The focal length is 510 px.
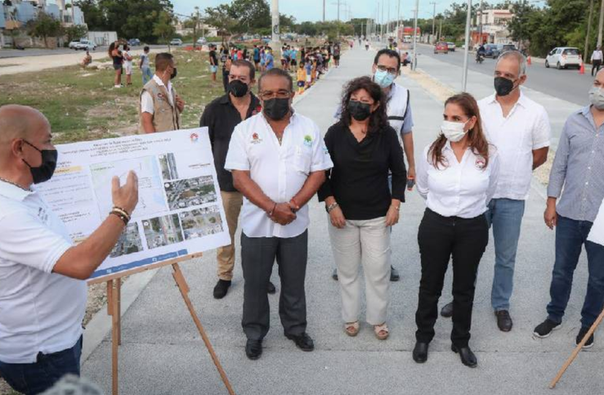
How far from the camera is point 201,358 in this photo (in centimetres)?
369

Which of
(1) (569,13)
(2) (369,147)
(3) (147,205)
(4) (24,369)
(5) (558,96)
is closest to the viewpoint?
(4) (24,369)

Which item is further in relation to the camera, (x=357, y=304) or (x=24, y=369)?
(x=357, y=304)

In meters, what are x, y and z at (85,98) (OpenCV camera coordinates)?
(-7.37, -3.37, 17.42)

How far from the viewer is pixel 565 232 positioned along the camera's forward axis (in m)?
3.81

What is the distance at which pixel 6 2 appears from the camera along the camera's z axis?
248 ft

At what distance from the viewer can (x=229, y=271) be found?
4.75 m

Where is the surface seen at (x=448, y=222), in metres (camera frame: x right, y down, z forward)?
(0.99, 0.17, 3.46)

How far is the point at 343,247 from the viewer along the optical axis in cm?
392

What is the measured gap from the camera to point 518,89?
3.88 metres

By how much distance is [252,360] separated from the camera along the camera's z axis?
3.69 metres

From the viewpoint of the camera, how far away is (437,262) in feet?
11.7

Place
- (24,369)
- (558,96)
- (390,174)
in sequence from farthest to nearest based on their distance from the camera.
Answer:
(558,96)
(390,174)
(24,369)

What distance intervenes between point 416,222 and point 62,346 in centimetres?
506

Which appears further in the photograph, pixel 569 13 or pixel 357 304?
pixel 569 13

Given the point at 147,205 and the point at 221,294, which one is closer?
the point at 147,205

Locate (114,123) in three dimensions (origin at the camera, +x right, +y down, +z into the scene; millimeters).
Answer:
(-4808, -1890, 13142)

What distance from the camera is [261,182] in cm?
351

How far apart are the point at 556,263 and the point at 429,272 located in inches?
43.8

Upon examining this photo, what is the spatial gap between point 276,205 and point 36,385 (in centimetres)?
173

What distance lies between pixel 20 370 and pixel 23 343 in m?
0.15

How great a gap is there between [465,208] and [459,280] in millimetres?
536

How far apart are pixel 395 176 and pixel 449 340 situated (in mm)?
1338
